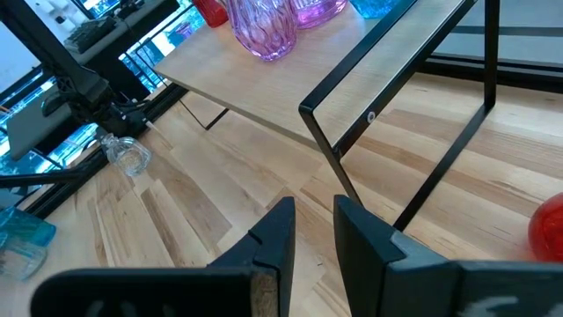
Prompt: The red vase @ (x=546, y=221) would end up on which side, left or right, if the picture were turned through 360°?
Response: right

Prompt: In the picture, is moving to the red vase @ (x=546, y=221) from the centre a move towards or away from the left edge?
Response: away from

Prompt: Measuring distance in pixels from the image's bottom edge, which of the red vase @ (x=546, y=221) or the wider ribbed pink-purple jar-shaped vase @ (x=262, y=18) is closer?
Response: the red vase

